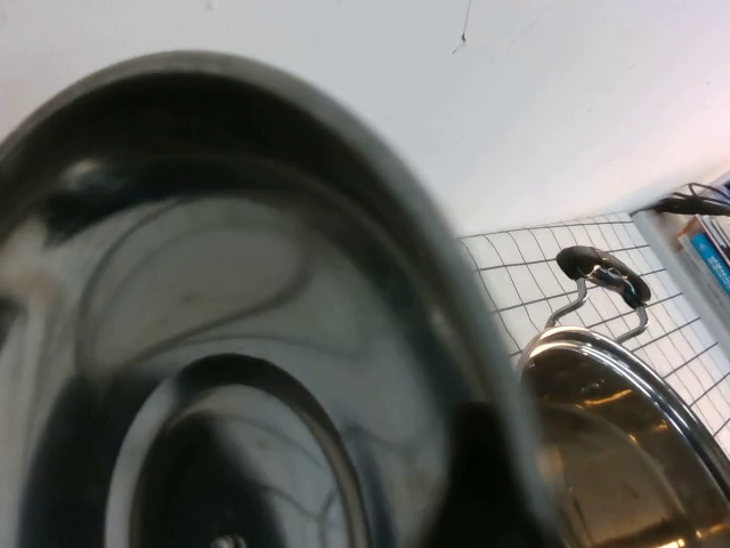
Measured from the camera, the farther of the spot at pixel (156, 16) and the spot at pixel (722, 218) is the spot at pixel (722, 218).
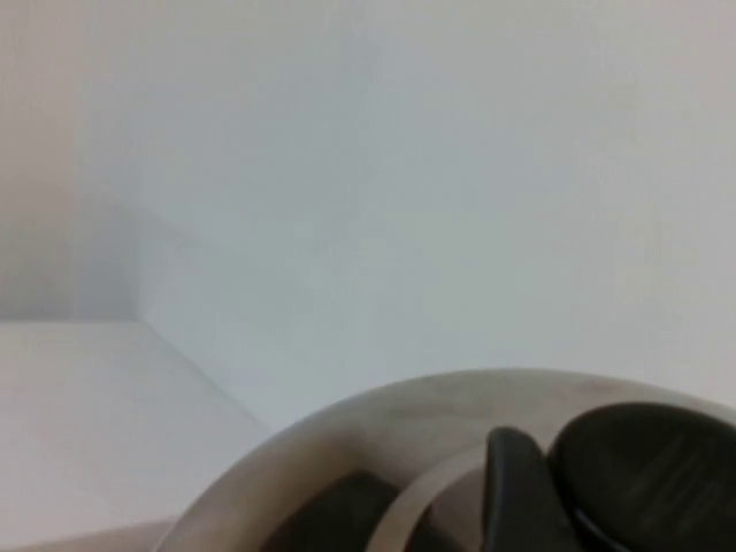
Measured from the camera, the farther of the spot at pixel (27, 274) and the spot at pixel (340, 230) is the spot at pixel (27, 274).
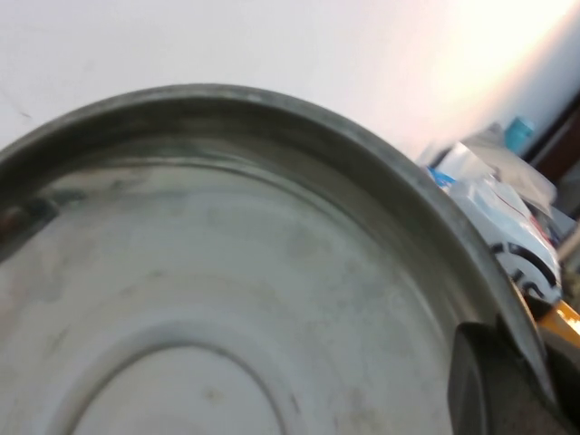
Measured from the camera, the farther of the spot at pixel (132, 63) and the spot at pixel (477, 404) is the spot at pixel (132, 63).
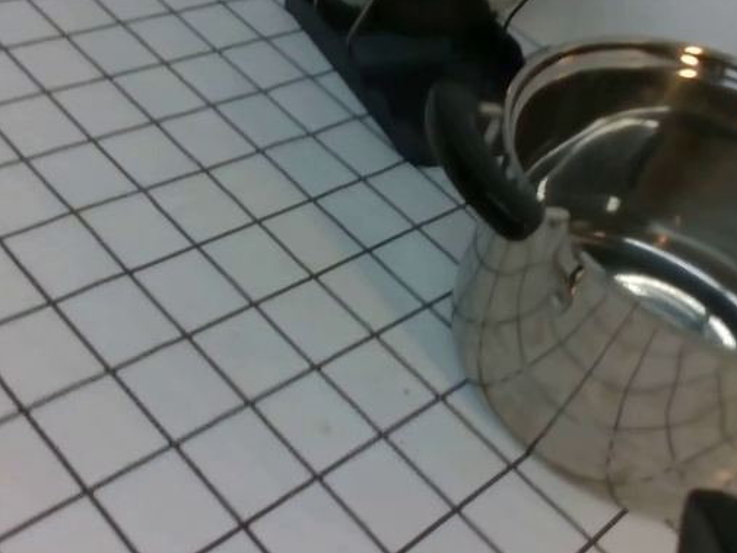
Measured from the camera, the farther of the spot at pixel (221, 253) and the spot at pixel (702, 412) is the spot at pixel (221, 253).
